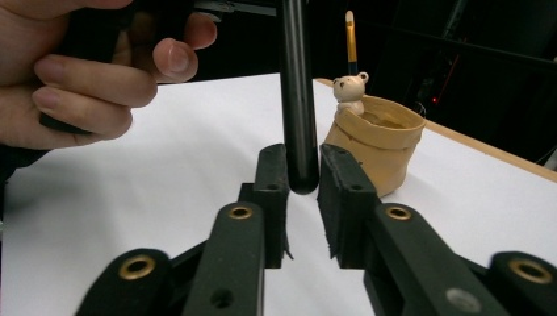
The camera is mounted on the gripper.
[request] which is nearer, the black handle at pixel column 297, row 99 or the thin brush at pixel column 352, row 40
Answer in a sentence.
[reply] The black handle is nearer.
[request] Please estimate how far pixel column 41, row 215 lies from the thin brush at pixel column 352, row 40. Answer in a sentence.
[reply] They're about 29.0cm apart.
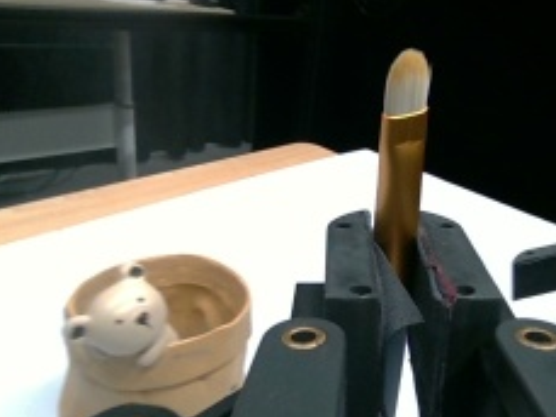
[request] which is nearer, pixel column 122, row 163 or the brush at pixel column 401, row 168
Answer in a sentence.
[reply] The brush at pixel column 401, row 168 is nearer.
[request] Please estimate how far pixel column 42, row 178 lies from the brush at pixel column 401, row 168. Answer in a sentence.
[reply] They're about 221.9cm apart.
